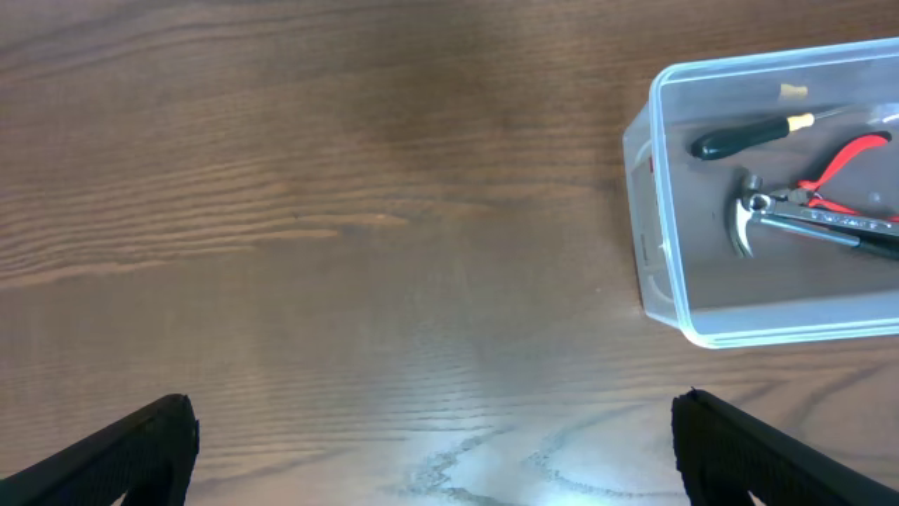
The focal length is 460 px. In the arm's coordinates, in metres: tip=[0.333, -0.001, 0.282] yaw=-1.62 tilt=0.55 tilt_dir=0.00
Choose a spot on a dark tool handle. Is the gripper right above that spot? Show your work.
Dark tool handle: at (722, 142)
Where the gripper would land: (461, 327)
Gap right in the picture ~ 0.213 m
Gap up in the picture ~ 0.153 m
Picture right, in the arm's axes = (cos(yaw), sin(yaw)) = (cos(-1.62), sin(-1.62)) = (-0.049, -0.999)
Picture up, in the arm's axes = (-sin(yaw), cos(yaw)) = (0.999, -0.049)
Move = gap right * picture right + gap up * picture up = 0.213 * (-0.049, -0.999) + 0.153 * (0.999, -0.049) = (0.142, -0.220) m
New position = tip + move = (0.333, -0.001) + (0.142, -0.220) = (0.475, -0.221) m
Length of the move = sqrt(0.142**2 + (-0.220)**2) = 0.262 m
Lined up (within 0.02 m)? 0.262 >= 0.02, so no
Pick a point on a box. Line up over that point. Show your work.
Box: at (812, 293)
Where the gripper would land: (461, 327)
Gap right in the picture ~ 0.295 m
Gap up in the picture ~ 0.032 m
Picture right, in the arm's axes = (cos(yaw), sin(yaw)) = (cos(-1.62), sin(-1.62)) = (-0.049, -0.999)
Picture up, in the arm's axes = (-sin(yaw), cos(yaw)) = (0.999, -0.049)
Move = gap right * picture right + gap up * picture up = 0.295 * (-0.049, -0.999) + 0.032 * (0.999, -0.049) = (0.018, -0.296) m
New position = tip + move = (0.333, -0.001) + (0.018, -0.296) = (0.351, -0.297) m
Length of the move = sqrt(0.018**2 + (-0.296)**2) = 0.297 m
Already lined up (within 0.02 m)? 0.297 >= 0.02, so no
